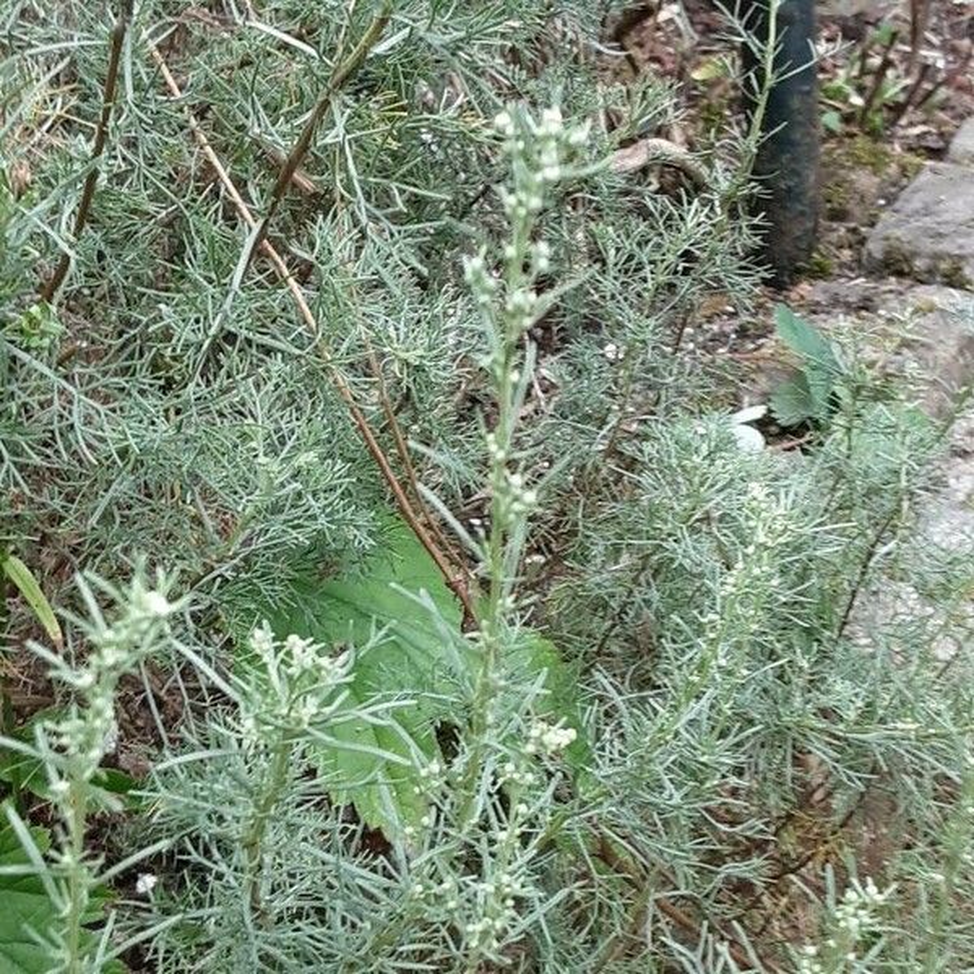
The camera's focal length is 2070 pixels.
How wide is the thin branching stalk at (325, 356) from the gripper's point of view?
4 mm

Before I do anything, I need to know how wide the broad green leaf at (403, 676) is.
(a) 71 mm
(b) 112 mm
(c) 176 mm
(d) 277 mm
(b)

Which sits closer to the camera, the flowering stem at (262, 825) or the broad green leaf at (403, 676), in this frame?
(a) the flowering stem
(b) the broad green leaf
(a)

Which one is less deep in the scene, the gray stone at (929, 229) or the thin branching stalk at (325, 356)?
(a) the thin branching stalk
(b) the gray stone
(a)

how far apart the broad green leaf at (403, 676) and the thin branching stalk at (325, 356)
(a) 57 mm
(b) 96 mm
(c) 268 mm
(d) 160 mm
(d)

